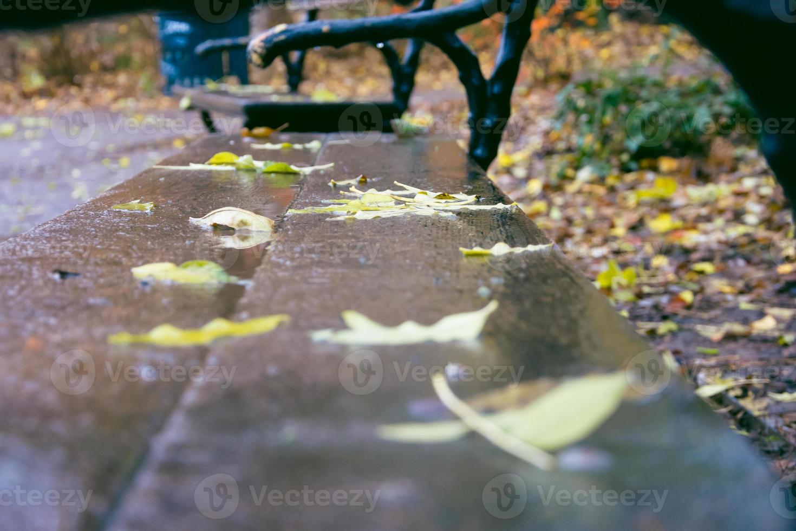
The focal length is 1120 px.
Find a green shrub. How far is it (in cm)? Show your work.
Position in the image: (645, 118)
Opposite edges: (554, 125), (751, 110)
Apparent size = sqrt((751 - 554)^2 + (125 - 110)^2) = 198 px
True size ≈ 79.7 cm
Depth = focal length * true size / apparent size = 1120 * 79.7 / 198 = 450.8 cm
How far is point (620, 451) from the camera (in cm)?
104.0
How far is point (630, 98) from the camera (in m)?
4.530
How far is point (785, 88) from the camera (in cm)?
126.8
